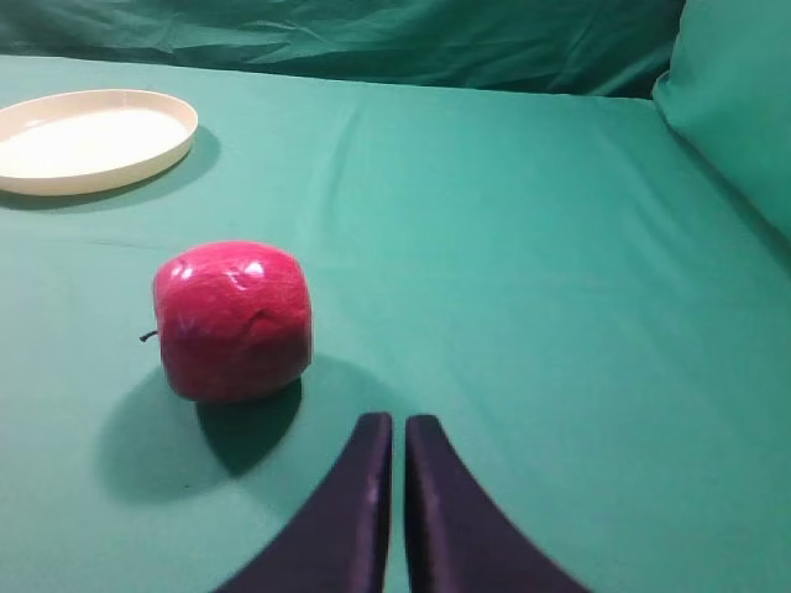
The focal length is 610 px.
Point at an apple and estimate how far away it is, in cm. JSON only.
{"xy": [232, 319], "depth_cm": 25.9}
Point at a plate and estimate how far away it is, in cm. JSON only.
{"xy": [93, 138], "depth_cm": 53.5}
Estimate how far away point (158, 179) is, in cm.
48.5
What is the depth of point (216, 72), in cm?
69.1
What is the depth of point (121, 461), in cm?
27.6
